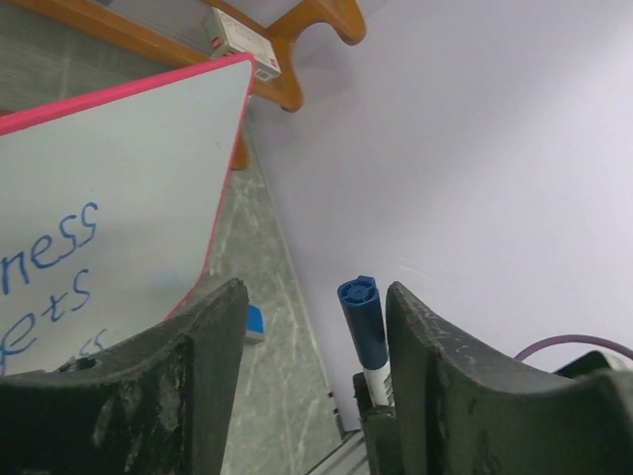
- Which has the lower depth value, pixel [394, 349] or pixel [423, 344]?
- pixel [423, 344]
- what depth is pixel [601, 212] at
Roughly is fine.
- 58 centimeters
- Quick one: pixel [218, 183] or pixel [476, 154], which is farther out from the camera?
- pixel [476, 154]
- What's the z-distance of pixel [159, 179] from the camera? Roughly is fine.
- 33 centimeters
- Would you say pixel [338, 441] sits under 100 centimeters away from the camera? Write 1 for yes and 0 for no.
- 1
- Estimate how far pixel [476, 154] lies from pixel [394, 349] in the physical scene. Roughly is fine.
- 62 centimeters
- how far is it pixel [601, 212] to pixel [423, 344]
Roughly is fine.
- 63 centimeters
